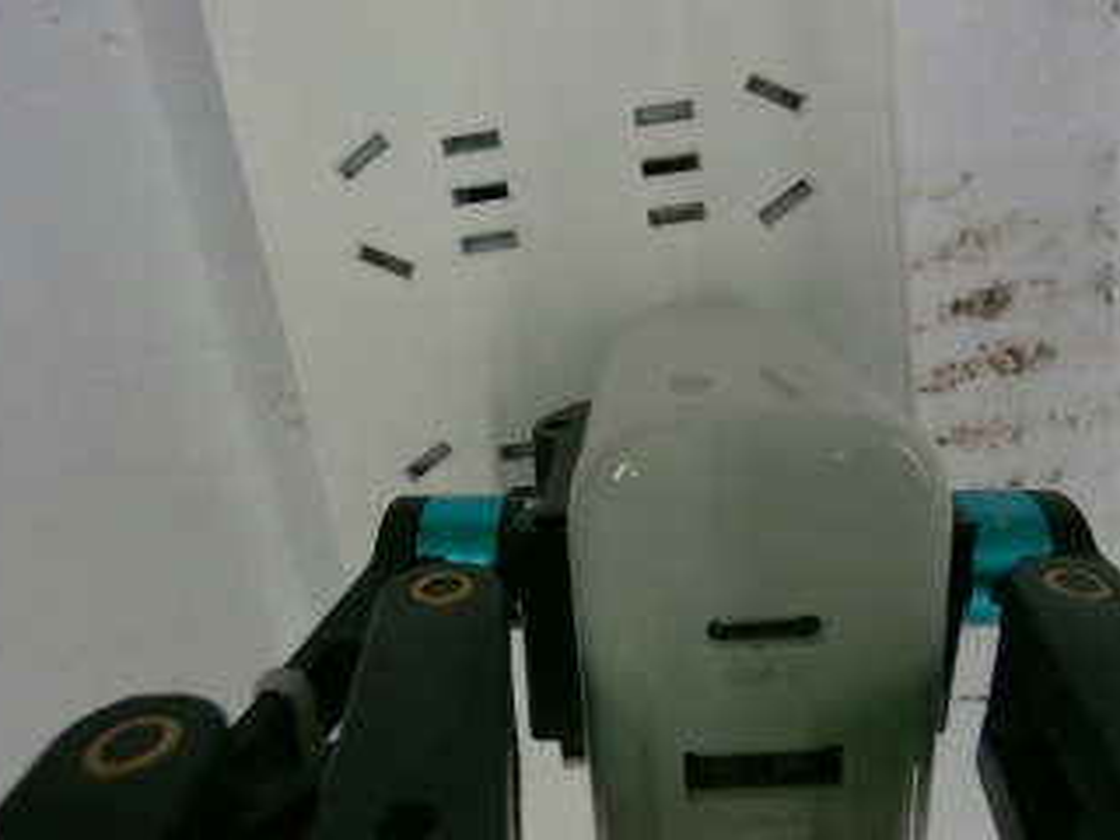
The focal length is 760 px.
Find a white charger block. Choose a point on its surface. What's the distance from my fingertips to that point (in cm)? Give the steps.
Where the fingertips would meet: pixel (692, 463), depth ≈ 11.2 cm
White charger block: pixel (750, 540), depth ≈ 6.1 cm
Forward = object depth − fingertip depth = 6.1 − 11.2 = -5.1 cm
Right of the fingertips ≈ 0.1 cm
Down from the fingertips ≈ 0.3 cm
Total distance = √(forward² + right² + down²) = √((-5.1)² + 0.1² + 0.3²) = 5.1 cm
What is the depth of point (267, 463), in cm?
14.0
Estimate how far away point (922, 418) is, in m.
0.14
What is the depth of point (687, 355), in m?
0.07
